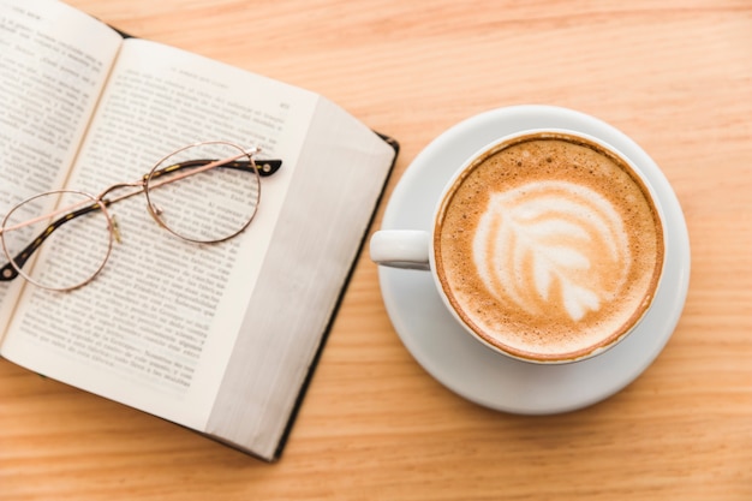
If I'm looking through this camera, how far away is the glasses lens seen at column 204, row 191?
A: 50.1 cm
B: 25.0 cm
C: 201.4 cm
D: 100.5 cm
A
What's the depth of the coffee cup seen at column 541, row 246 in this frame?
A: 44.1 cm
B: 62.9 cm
A
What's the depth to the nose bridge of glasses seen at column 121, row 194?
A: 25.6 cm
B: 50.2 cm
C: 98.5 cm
B
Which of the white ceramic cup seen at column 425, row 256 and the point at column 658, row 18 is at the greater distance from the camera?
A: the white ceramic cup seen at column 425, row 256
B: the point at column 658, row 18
B
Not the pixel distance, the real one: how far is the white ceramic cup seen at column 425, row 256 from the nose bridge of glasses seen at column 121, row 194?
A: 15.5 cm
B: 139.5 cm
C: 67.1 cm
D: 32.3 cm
A
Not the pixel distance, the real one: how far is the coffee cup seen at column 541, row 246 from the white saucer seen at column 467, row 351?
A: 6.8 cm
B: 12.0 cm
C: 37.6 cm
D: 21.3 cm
A
